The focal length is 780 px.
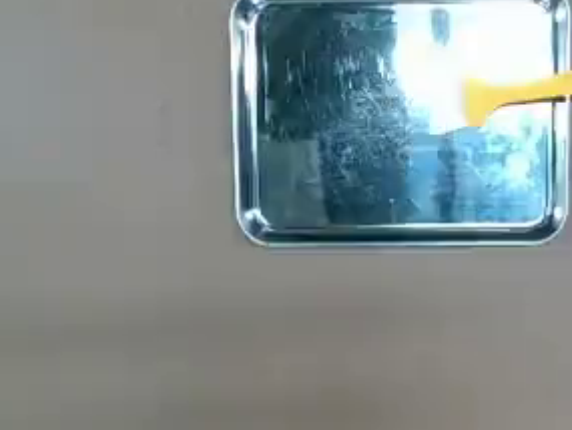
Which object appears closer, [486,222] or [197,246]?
[486,222]

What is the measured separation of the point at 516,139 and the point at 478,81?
0.183ft

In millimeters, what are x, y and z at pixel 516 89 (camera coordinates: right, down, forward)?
(183, -100, 604)

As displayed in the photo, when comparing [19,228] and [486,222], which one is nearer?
[486,222]

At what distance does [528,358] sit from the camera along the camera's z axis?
62.3cm

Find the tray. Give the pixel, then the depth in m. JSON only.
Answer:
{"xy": [372, 143], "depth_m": 0.636}

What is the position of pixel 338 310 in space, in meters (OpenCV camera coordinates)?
(0.045, 0.080, 0.653)

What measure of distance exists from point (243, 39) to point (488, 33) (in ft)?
0.638

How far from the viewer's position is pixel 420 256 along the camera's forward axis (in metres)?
0.636

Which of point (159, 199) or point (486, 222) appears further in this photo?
point (159, 199)

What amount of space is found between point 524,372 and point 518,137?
0.642 feet

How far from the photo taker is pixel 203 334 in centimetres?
67.7

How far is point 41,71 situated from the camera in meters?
0.687

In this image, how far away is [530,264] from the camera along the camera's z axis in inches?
24.32

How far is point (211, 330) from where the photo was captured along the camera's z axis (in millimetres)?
676

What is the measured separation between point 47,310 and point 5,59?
212 mm

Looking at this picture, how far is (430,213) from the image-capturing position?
24.81 inches

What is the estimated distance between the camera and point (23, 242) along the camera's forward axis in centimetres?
70.2
